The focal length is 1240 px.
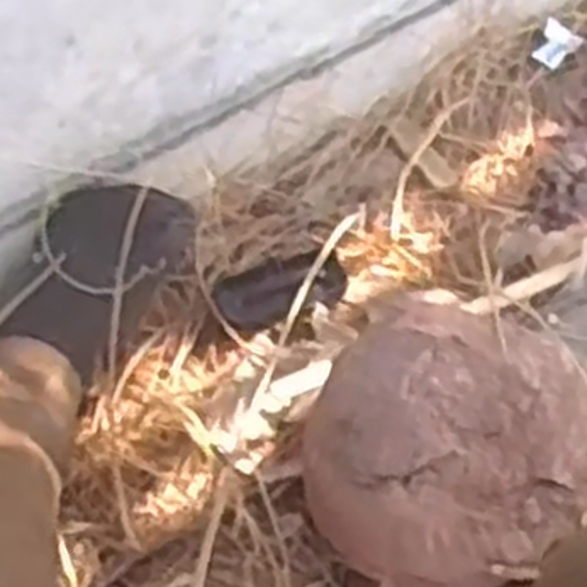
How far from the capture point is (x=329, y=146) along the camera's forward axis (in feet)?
3.753

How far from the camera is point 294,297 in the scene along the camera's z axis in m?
1.036

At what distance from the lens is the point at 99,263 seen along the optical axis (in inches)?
39.42

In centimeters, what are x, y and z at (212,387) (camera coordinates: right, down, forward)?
(-6.4, 7.6, 100.7)

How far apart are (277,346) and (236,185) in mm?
173

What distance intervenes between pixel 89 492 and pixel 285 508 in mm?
151

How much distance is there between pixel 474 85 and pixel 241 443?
1.421ft

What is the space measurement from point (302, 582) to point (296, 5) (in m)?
0.461

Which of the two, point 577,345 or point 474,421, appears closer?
point 474,421

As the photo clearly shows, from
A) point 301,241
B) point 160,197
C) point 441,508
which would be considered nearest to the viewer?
point 441,508

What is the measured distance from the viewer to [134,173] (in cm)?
101.8

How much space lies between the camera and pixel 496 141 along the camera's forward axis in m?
1.150

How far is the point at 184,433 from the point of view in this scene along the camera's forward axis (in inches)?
38.96

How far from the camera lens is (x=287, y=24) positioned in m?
1.028

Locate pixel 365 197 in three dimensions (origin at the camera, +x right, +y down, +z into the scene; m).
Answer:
(0.066, -0.086, 1.121)

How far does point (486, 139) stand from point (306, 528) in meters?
0.421

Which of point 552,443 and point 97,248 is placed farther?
point 97,248

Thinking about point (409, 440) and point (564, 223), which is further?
point (564, 223)

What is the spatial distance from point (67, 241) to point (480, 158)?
15.25 inches

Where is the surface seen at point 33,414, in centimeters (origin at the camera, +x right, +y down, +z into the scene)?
(-17.8, 8.4, 87.0)

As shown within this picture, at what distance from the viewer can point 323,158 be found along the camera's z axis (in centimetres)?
113.9

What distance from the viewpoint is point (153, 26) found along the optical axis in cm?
94.4

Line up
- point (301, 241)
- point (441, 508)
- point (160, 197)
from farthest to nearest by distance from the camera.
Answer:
1. point (301, 241)
2. point (160, 197)
3. point (441, 508)
